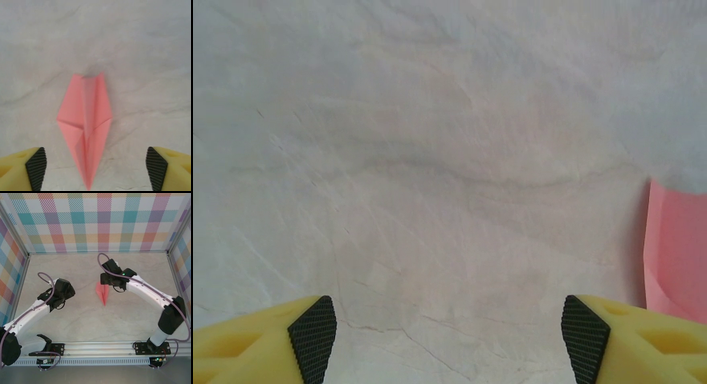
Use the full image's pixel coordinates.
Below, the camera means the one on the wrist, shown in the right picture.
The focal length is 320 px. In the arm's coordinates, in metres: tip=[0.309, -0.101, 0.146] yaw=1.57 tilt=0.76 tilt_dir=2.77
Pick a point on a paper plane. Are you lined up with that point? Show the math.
Paper plane: at (675, 248)
Going straight down, the gripper lands at: (385, 289)
Gap right in the image ≈ 0.257 m
Gap up in the image ≈ 0.028 m
Image right, in the arm's axes = (cos(yaw), sin(yaw)) = (cos(1.57), sin(1.57)) = (0.001, 1.000)
Image up, in the arm's axes = (-sin(yaw), cos(yaw)) = (-1.000, 0.001)
Move = gap right · image right + gap up · image up = 0.257 · (0.001, 1.000) + 0.028 · (-1.000, 0.001) = (-0.028, 0.257) m
Goal = tip + move = (0.309, -0.101) + (-0.028, 0.257) = (0.281, 0.156) m
Distance to move = √((-0.028)² + 0.257²) = 0.259 m
Lined up (within 0.02 m)? 0.259 ≥ 0.02, so no
